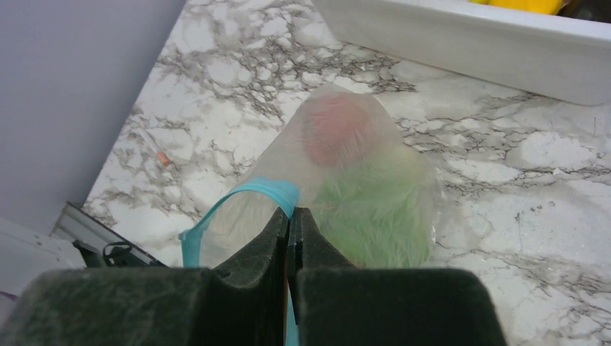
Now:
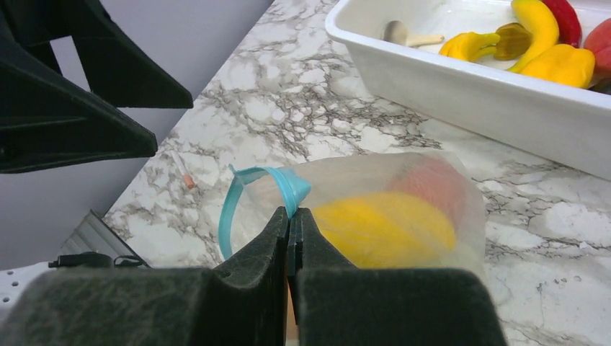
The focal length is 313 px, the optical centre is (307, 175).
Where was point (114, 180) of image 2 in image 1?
[84, 167]
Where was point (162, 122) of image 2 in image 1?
[121, 99]
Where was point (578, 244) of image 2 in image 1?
[551, 171]
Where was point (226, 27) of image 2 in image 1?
out of view
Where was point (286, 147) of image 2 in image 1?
[258, 109]
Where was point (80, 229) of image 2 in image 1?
[61, 222]
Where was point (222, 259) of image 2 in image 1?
[212, 232]
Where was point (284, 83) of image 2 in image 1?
[245, 38]
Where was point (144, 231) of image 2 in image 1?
[128, 215]
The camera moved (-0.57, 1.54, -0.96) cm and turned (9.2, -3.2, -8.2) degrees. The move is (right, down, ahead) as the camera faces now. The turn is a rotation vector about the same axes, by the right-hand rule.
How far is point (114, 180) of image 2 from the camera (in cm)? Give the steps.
Same point in image 1: (84, 167)
Lens distortion: small
Corrected for the turn = (84, 167) rotated by (-9.2, 3.2, 8.2) degrees = (109, 187)
Parallax in y = 187 - 180 = 7 px, too small to triangulate
Depth ~ 68.2 cm
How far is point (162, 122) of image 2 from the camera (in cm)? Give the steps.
Same point in image 1: (121, 99)
Lens distortion: small
Corrected for the turn = (121, 99) rotated by (-9.2, 3.2, 8.2) degrees = (157, 129)
Parallax in y = 129 - 122 = 7 px, too small to triangulate
Depth ~ 71.3 cm
